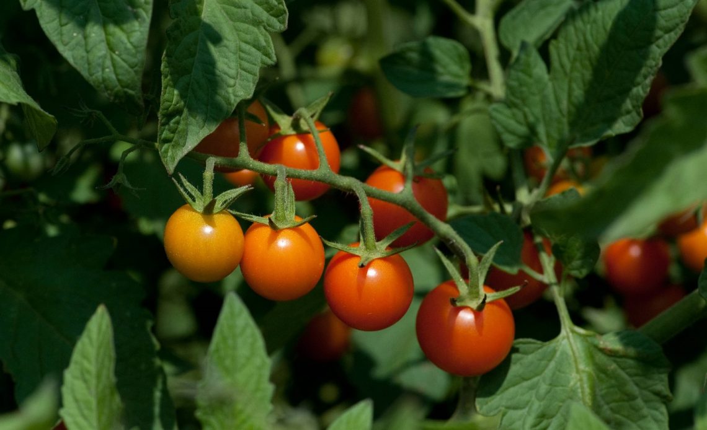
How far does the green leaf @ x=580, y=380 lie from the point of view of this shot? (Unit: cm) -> Close to 35.0 cm.
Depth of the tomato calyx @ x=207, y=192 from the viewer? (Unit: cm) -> 32.5 cm from the camera.
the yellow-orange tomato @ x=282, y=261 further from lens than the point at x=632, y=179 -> Yes
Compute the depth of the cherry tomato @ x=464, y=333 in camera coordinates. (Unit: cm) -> The cherry tomato @ x=464, y=333 sits about 34.0 cm away.
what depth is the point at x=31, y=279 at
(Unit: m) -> 0.383 m, roughly.
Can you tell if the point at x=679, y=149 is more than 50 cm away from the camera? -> No
